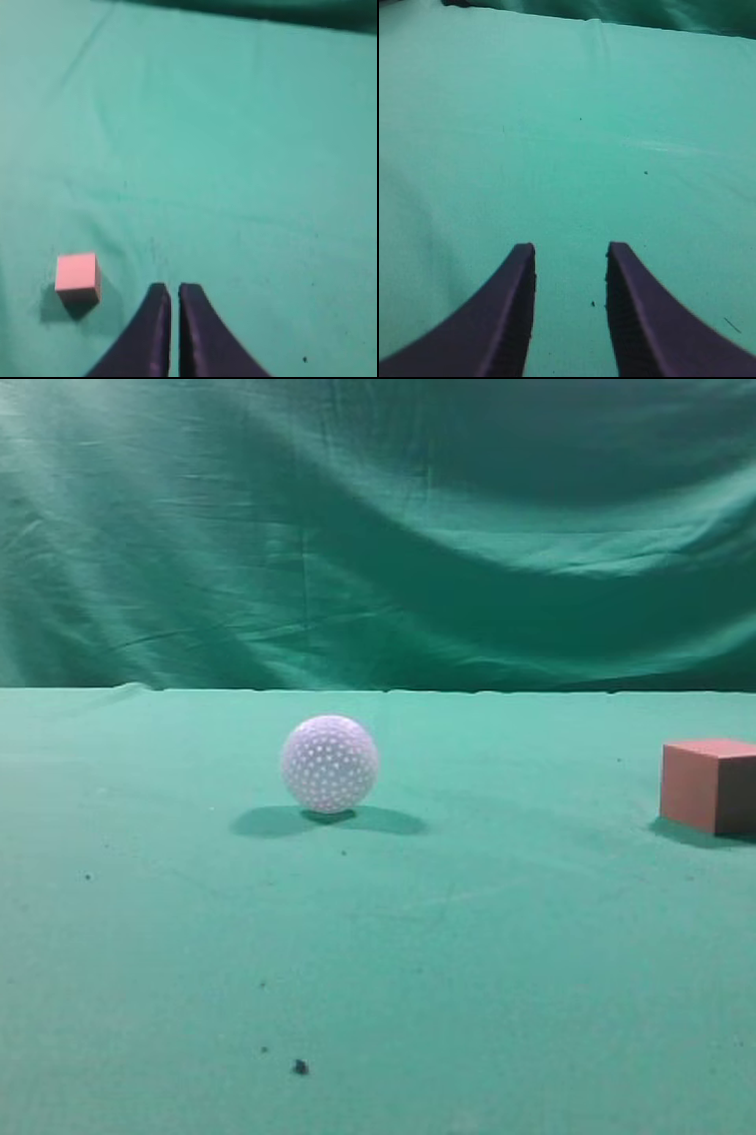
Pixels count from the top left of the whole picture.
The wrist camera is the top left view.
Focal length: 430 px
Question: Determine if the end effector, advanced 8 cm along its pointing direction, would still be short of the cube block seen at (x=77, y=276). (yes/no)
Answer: Yes.

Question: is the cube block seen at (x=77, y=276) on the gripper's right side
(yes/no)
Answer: No.

